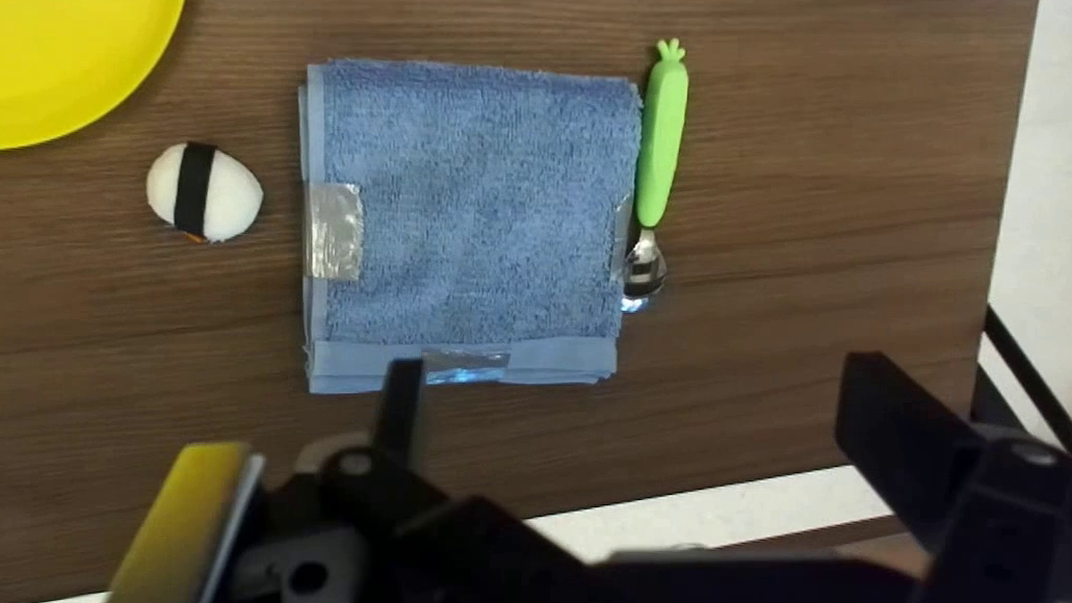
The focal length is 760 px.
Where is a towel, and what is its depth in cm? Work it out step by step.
Pixel: (484, 155)
Opposite edges: (471, 67), (471, 381)
Span in the image = 381 - 67 = 314 px
Real span ~ 16.2 cm
Depth = focal length * real span / span in the image = 760 * 16.2 / 314 = 39.2 cm
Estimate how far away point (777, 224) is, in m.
0.447
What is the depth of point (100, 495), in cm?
41.1
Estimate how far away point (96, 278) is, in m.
0.379
